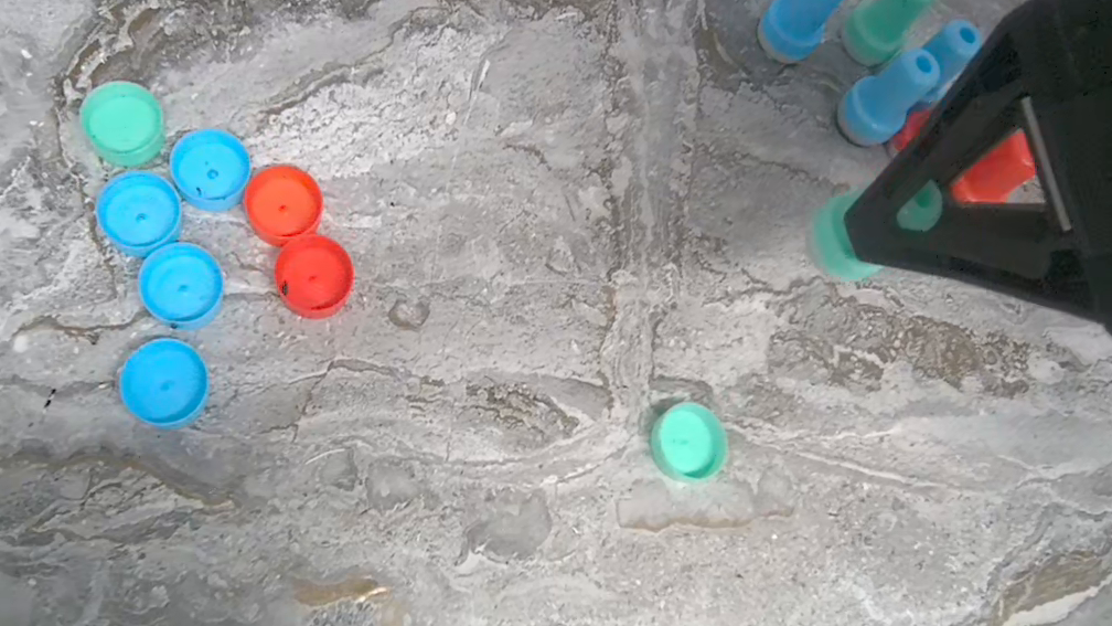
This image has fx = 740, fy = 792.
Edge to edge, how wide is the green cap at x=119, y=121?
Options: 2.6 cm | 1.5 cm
2.6 cm
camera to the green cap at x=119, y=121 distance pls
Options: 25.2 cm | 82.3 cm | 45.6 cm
25.2 cm
